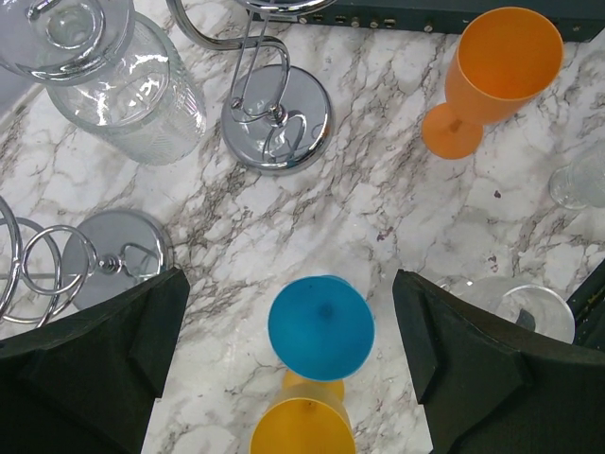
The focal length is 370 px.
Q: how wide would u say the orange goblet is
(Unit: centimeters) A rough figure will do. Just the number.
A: 7
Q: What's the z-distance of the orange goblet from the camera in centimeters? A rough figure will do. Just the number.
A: 34
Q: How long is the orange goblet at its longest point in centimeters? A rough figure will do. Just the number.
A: 18
